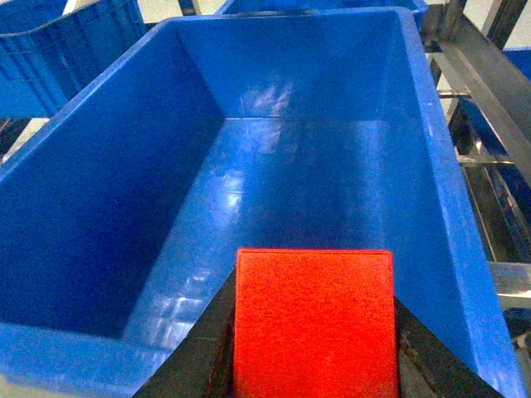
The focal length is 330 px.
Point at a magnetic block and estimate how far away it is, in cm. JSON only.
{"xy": [314, 323], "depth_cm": 7.1}
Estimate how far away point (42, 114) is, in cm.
68.1
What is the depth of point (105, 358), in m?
0.153
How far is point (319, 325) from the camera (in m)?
0.071
